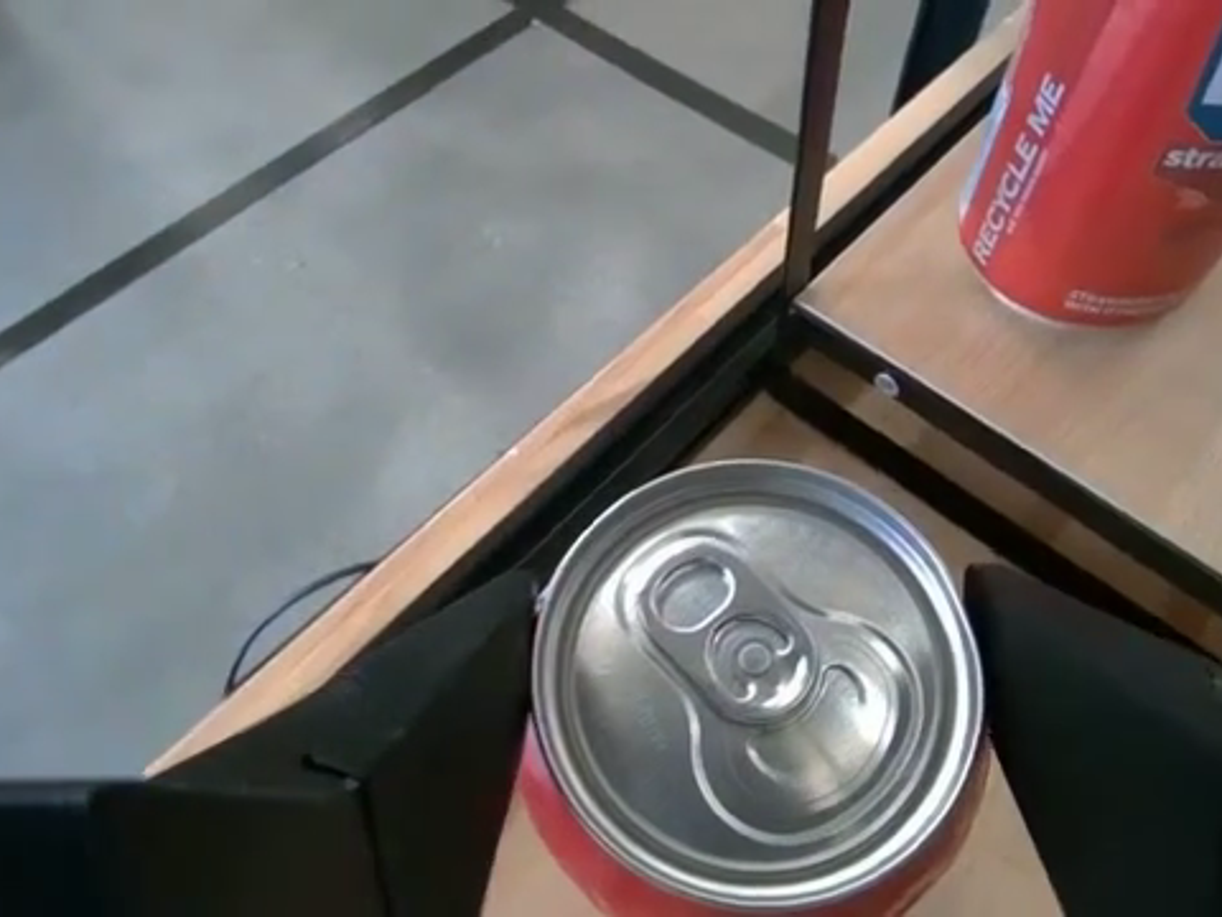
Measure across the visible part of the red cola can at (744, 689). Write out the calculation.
True size ≈ 5.1 cm
Endpoints: (533, 689), (981, 689)
Size in pixels = 981 − 533 = 448 px
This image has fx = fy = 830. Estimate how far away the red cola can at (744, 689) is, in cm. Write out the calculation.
Distance from the camera = focal length × true size ÷ size in pixels = 830 × 5.1 ÷ 448 = 9.4 cm
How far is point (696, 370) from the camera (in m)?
0.223
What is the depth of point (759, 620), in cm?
9.8
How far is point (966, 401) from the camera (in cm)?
19.2
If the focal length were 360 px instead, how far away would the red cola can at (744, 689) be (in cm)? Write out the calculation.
Distance from the camera = focal length × true size ÷ size in pixels = 360 × 5.1 ÷ 448 = 4.1 cm
